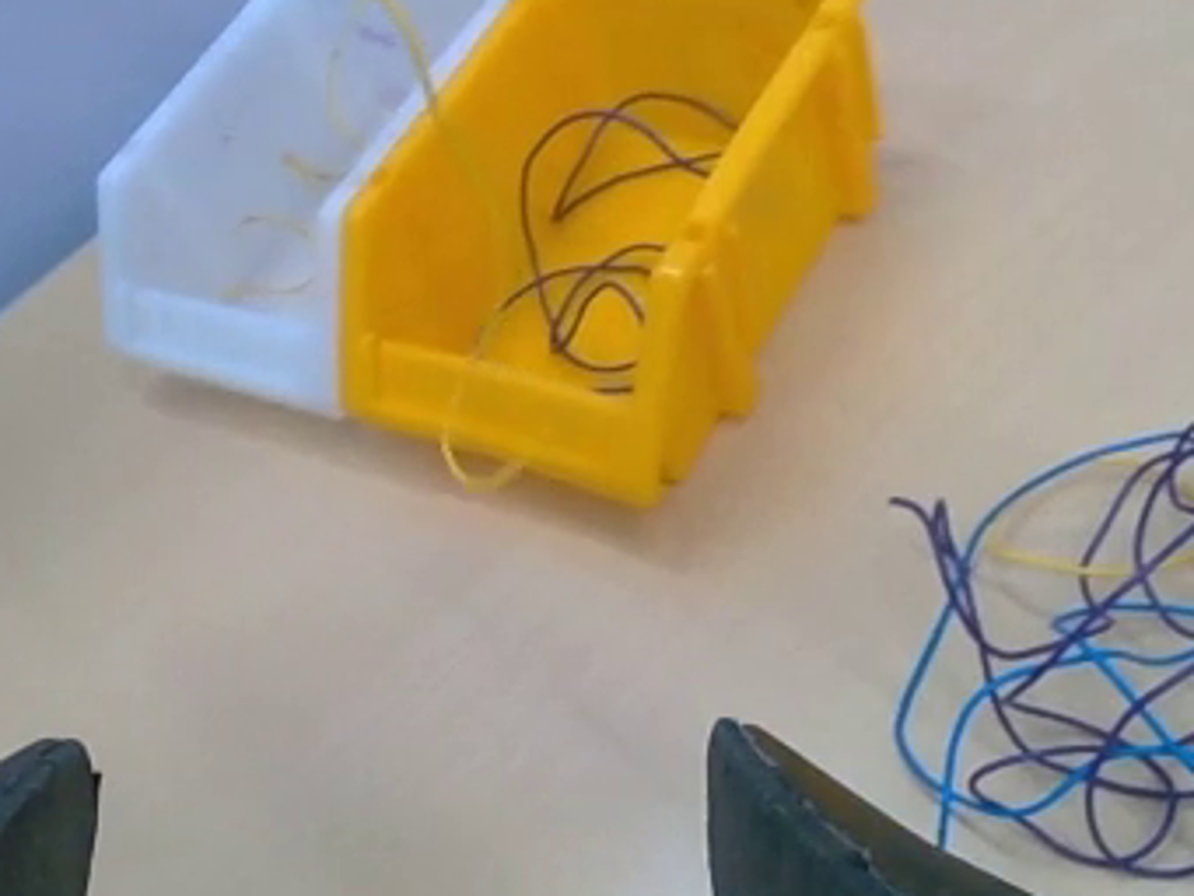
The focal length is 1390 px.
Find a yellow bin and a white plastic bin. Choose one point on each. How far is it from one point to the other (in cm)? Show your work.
Yellow bin: pixel (744, 33), depth ≈ 45.4 cm
White plastic bin: pixel (222, 201), depth ≈ 52.4 cm
Gap in the image plane ≈ 18.6 cm
Depth gap = 52.4 - 45.4 = 7.0 cm
Straight-line distance = √(gap in the image plane² + depth gap²) = √(18.6² + 7.0²) = 19.9 cm
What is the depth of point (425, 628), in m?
0.427
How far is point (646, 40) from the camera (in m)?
0.480
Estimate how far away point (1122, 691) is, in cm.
33.6
